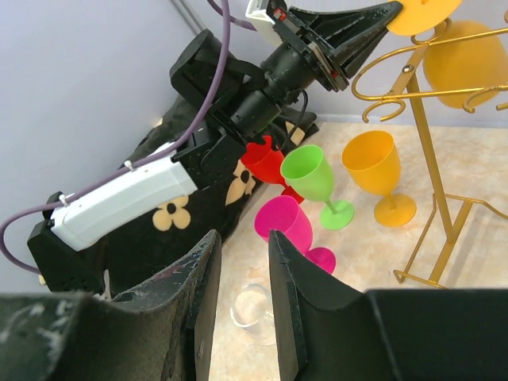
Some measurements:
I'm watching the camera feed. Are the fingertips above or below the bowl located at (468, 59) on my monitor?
In the image, the fingertips are below the bowl located at (468, 59).
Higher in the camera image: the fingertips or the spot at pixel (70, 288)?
The fingertips are higher in the camera image.
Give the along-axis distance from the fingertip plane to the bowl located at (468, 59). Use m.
Still 0.194m.
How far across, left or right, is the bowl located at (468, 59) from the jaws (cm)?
That's 20.1cm to the right.
